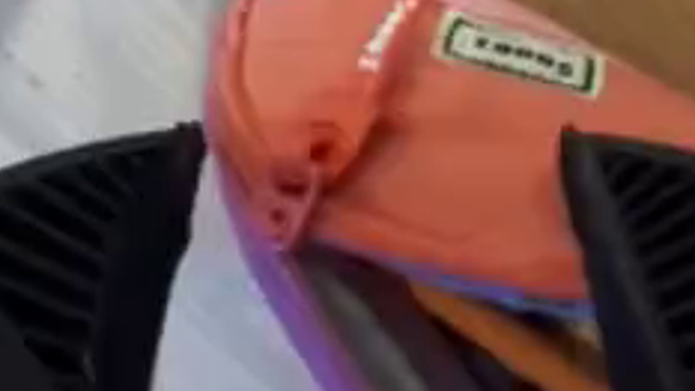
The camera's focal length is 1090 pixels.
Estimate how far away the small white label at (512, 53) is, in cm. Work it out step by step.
Actual size ≈ 3.6 cm
Endpoints: (440, 31), (600, 80)
Size in pixels = sqrt((600 - 440)^2 + (80 - 31)^2) = 167 px
Distance = focal length * actual size / size in pixels = 1090 * 3.6 / 167 = 23.5 cm
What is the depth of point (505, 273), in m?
0.21
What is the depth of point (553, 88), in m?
0.23
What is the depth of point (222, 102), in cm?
22.6
